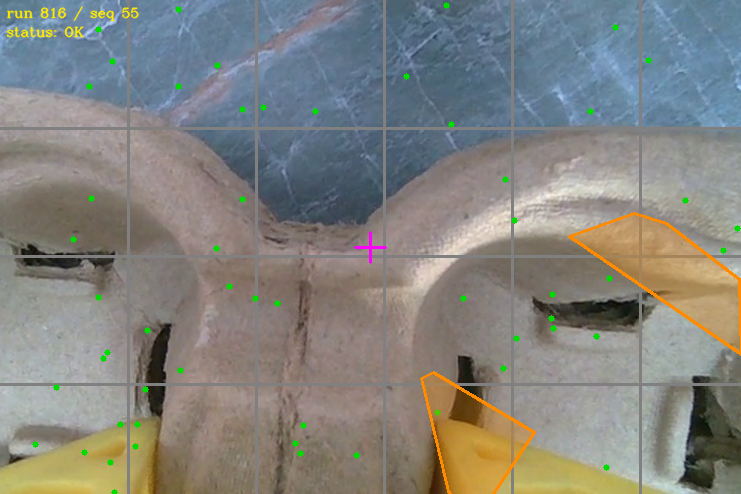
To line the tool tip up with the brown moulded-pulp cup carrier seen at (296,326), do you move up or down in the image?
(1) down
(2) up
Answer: 2
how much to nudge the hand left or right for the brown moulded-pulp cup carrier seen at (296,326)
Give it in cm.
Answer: 0.1 cm to the left.
